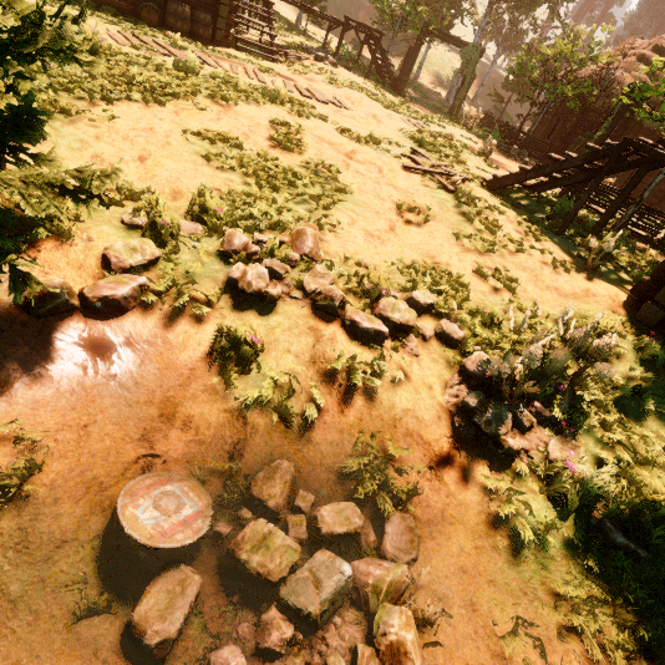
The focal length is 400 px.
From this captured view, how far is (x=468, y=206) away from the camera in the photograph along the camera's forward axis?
8302 mm

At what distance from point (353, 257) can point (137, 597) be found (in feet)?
15.1

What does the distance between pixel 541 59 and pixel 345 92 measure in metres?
10.1

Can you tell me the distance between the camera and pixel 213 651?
10.0ft

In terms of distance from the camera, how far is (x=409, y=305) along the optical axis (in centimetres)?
579

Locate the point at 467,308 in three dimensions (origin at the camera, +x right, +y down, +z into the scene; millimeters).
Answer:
(2061, -387, 5986)

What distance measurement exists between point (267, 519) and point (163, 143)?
604 centimetres

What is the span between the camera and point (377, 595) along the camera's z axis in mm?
3491

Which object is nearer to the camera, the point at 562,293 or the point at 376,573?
the point at 376,573

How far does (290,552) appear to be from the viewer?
351 centimetres

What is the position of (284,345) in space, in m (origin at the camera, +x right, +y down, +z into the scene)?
(-0.54, 0.13, 4.61)

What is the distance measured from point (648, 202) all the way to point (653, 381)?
19.6 meters

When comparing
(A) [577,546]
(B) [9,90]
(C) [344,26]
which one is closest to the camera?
(B) [9,90]

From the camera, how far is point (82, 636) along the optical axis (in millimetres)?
2989

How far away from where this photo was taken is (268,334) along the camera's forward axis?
466cm

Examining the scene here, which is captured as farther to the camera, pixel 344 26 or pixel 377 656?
pixel 344 26

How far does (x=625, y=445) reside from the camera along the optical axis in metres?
4.80

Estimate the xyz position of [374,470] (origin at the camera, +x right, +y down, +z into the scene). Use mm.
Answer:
(451, 1444, 4319)

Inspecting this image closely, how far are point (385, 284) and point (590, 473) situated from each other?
132 inches

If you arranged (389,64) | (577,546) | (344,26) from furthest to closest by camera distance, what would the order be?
(389,64)
(344,26)
(577,546)

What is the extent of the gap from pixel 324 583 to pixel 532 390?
9.84 feet

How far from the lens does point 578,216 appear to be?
32.5 ft

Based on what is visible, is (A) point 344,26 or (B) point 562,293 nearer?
(B) point 562,293
